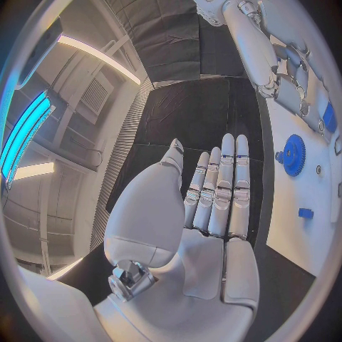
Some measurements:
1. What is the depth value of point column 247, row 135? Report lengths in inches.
22.6 inches
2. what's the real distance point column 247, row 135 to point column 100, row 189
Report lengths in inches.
73.2 inches
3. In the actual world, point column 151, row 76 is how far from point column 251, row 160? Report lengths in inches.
58.0 inches
